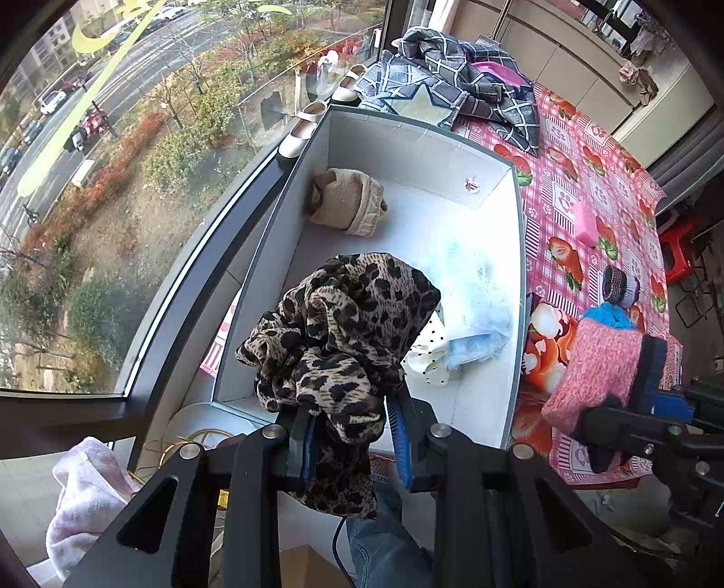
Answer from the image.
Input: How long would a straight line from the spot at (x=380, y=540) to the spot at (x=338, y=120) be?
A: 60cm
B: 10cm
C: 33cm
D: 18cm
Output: A
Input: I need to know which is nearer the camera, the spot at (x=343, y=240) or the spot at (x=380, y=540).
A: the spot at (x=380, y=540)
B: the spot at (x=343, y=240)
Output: B
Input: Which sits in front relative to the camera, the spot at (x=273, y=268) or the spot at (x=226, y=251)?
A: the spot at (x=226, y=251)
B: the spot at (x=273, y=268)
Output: B
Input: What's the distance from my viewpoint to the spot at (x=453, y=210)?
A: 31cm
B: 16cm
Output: A
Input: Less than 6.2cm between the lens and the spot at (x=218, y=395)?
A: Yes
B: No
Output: B
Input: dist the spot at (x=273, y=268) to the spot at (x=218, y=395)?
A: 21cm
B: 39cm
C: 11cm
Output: C
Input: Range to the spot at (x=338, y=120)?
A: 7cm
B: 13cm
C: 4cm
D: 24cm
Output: D
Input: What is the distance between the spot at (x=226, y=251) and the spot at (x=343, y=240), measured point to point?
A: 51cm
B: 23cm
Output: A
